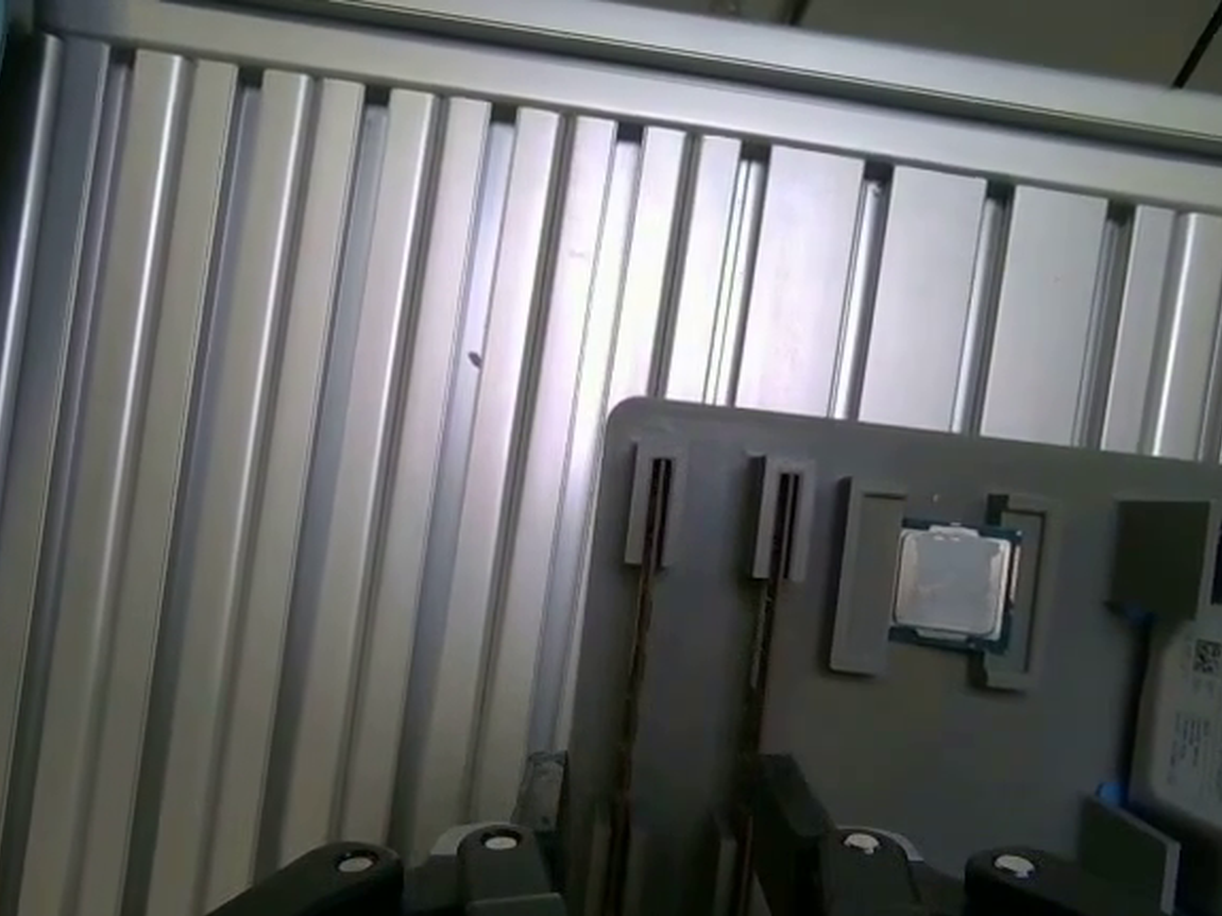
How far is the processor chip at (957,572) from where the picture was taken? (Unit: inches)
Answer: 9.8 inches.
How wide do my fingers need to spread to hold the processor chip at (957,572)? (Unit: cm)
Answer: 3.2 centimeters.
